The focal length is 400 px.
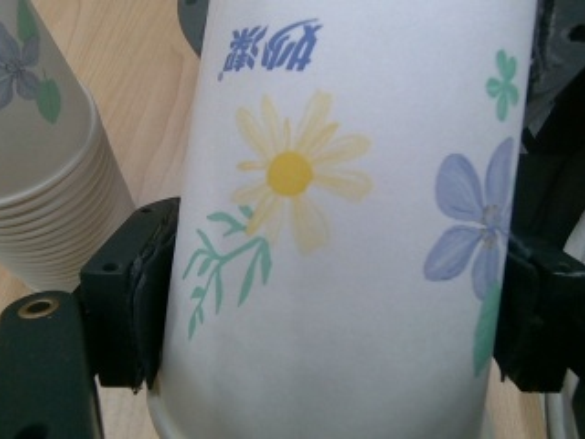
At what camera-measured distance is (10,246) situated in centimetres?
15.3

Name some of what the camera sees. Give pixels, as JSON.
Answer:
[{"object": "cup", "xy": [342, 227]}]

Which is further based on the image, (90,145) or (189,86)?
(189,86)

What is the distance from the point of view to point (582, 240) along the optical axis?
0.256 m

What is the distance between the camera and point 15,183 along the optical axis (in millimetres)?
129

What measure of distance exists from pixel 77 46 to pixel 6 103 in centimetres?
23.3

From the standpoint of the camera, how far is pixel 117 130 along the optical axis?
10.58 inches

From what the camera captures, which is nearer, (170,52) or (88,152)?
(88,152)

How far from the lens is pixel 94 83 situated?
287mm

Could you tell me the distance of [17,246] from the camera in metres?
0.154

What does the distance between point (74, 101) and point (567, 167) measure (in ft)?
1.060

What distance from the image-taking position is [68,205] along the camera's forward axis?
15.2 centimetres

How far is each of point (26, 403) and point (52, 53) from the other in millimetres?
121

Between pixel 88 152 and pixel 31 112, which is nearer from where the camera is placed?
pixel 31 112

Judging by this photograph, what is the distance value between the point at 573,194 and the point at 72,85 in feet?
1.036

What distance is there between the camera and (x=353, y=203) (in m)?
0.053

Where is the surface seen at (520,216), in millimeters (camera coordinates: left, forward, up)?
(-158, 284, 2)

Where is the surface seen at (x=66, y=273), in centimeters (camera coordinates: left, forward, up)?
(10.9, 18.5, -2.6)
